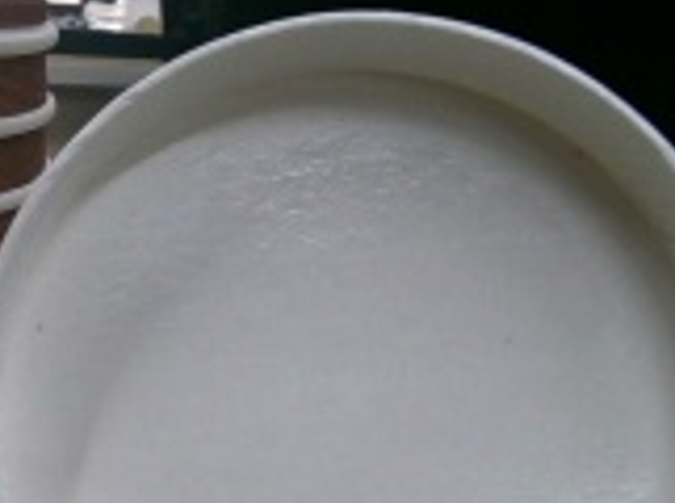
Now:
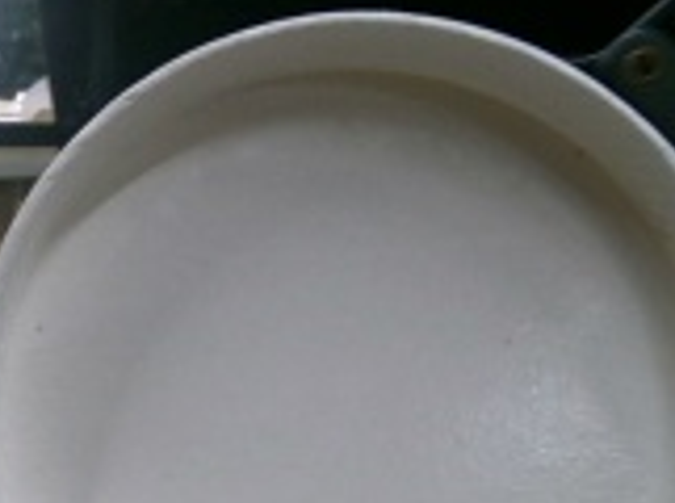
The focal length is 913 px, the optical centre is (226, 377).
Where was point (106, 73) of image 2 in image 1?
out of view
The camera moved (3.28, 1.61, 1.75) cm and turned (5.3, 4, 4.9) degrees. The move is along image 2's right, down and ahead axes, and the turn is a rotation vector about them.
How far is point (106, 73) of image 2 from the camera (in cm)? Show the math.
Match in image 1: out of view, so can't triangulate
Depth: about 151.2 cm
